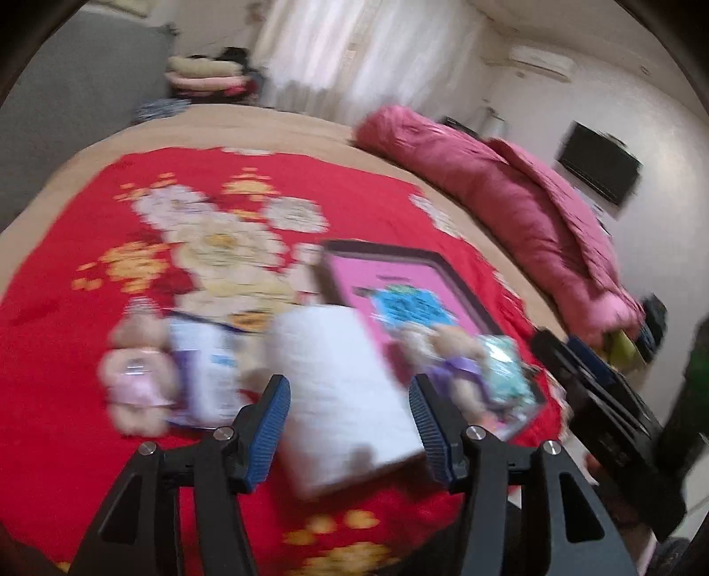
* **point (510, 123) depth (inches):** 83.4
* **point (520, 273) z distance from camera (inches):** 26.1
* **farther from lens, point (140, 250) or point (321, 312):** point (140, 250)
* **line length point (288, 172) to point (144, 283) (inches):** 16.9
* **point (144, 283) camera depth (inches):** 9.2
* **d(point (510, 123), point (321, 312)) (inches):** 132.2
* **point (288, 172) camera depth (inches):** 21.6
